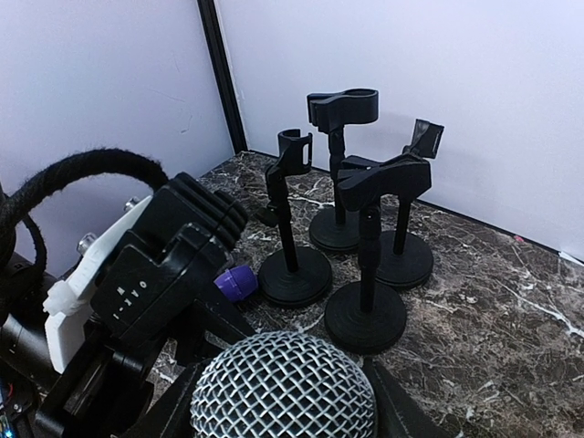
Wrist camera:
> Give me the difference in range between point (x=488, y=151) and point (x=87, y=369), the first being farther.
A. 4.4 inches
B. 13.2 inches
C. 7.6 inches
B.
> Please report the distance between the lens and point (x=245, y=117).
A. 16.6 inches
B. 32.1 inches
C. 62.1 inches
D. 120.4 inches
B.
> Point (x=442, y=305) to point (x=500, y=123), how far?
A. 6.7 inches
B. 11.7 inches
B.
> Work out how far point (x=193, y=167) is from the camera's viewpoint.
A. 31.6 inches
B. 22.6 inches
A.
